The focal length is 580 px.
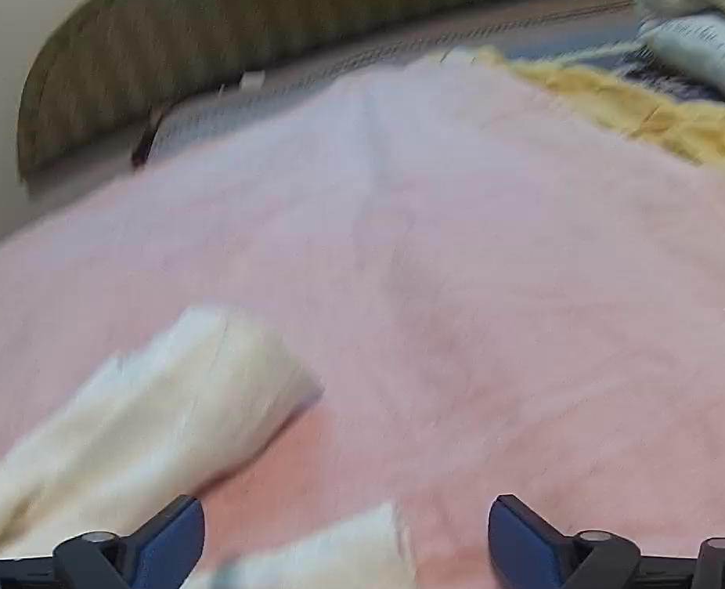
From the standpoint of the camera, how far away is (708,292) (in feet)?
0.69

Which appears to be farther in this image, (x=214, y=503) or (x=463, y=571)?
(x=214, y=503)

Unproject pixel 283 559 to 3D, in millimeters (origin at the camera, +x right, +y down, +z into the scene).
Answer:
(-25, 82, 169)

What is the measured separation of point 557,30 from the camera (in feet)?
3.05

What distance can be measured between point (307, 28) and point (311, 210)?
3.546ft

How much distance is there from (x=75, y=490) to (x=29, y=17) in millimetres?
1404

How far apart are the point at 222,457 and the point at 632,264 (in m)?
0.19

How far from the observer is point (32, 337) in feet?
1.22

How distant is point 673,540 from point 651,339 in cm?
8.5

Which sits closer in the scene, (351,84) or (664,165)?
(664,165)

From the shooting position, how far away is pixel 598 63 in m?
0.70

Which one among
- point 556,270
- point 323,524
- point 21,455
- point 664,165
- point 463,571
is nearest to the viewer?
point 463,571

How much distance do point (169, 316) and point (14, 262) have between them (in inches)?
13.54

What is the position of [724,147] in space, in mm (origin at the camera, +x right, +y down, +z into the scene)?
(260, -115, 359)

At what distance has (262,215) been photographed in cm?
39.6

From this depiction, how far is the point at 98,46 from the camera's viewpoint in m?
1.19

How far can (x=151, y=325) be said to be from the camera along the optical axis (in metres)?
0.32

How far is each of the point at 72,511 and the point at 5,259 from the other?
0.50 metres

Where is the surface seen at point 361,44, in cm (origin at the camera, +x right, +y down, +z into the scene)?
(-0.1, -58.0, 126.9)

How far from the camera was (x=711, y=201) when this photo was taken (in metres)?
0.26

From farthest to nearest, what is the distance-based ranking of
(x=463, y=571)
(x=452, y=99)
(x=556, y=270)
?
(x=452, y=99)
(x=556, y=270)
(x=463, y=571)

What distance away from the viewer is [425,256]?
289mm

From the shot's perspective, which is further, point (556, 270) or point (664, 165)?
point (664, 165)
